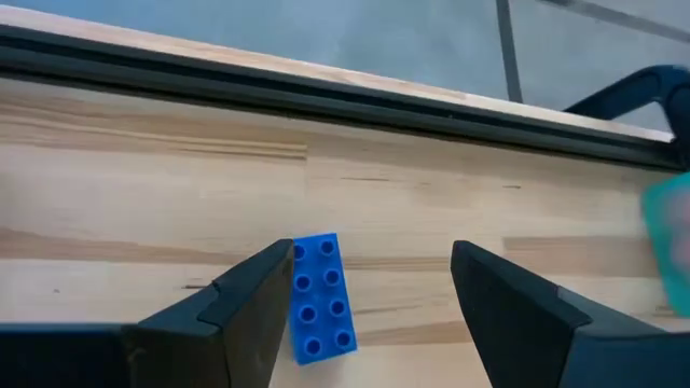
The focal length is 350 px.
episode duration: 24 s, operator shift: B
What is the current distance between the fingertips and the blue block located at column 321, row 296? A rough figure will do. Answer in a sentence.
Measured from the fingertips, the blue block located at column 321, row 296 is 9 cm away.

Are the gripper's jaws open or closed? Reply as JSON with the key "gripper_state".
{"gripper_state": "open"}

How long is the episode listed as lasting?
The episode is listed as lasting 24 s.

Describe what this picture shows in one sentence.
A gripper with two dark fingers is above a light wooden surface with a blue studded block on it, and part of a teal object is visible at the right edge.

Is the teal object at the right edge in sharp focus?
No, it looks blurry.

